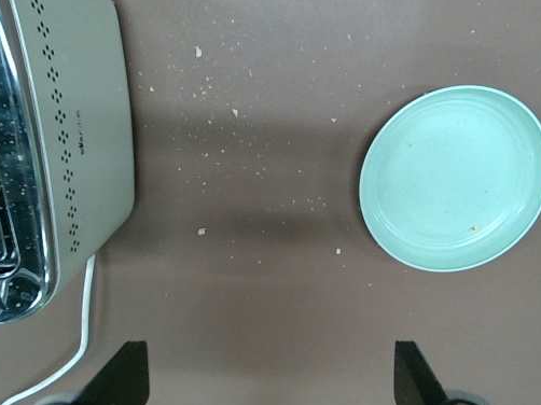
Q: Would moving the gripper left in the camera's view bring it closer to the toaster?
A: yes
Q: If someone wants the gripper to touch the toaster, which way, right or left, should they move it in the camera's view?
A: left
